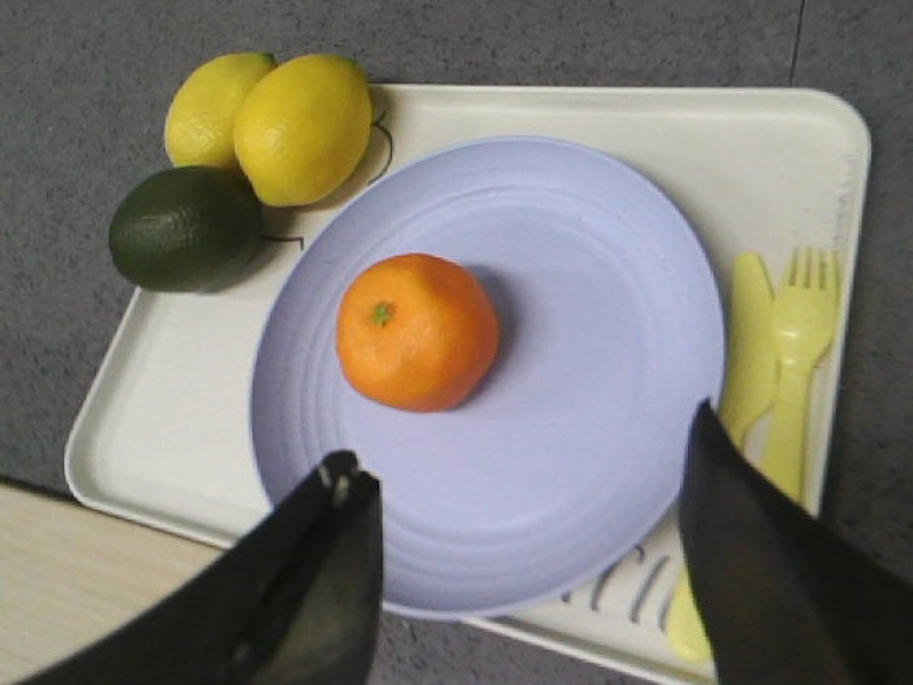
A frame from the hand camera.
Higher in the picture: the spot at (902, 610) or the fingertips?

the fingertips

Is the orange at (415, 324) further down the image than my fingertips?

nope

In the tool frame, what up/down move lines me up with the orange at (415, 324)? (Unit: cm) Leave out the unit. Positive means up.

-5.7

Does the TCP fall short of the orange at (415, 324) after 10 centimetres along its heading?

yep

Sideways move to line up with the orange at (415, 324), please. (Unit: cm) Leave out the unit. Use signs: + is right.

-4.3

